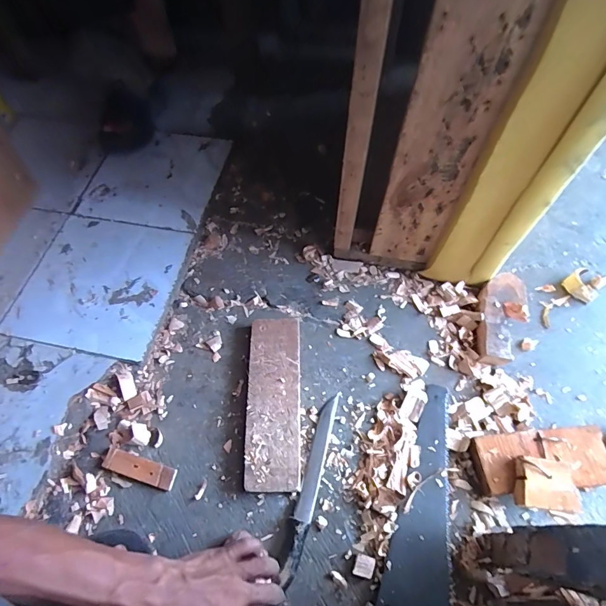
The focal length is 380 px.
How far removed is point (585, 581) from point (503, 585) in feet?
0.56

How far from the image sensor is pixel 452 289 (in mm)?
704

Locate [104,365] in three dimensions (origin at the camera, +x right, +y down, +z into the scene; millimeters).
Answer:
(-344, 109, 632)

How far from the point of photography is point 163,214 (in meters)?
0.80

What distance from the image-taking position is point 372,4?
397 millimetres

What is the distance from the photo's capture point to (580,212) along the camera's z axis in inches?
32.17

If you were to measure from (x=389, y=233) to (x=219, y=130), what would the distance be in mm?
597

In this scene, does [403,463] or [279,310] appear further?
[279,310]

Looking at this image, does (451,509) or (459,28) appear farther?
(451,509)

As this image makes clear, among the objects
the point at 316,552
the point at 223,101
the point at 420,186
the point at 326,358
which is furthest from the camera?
the point at 223,101

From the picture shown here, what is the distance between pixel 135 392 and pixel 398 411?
1.415 feet

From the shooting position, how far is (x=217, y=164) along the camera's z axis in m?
0.88

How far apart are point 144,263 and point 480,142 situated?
59.6 centimetres

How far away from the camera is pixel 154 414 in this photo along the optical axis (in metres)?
0.60

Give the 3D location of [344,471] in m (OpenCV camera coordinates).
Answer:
(0.061, 0.250, 0.559)

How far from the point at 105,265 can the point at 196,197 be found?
0.24 m

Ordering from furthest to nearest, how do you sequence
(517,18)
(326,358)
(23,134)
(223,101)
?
(223,101)
(23,134)
(326,358)
(517,18)

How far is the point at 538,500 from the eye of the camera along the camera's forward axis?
49.0cm

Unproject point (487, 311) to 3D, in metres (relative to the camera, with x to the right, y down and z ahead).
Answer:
(0.308, 0.016, 0.660)

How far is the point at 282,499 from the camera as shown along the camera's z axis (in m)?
0.54

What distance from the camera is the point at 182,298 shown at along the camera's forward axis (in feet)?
2.35

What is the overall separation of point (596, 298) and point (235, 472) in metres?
0.68

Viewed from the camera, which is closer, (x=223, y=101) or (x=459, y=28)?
(x=459, y=28)
